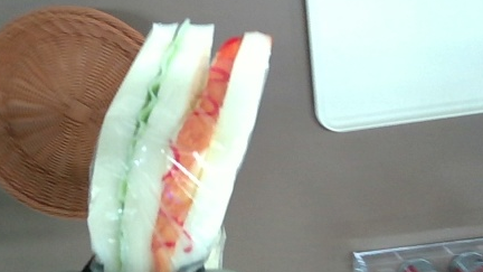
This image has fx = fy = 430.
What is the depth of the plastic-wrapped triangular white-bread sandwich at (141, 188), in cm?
13.0
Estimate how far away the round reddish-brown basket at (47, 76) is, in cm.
59.9
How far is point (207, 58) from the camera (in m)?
0.156
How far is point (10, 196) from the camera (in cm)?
66.5
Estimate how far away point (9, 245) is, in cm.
68.2
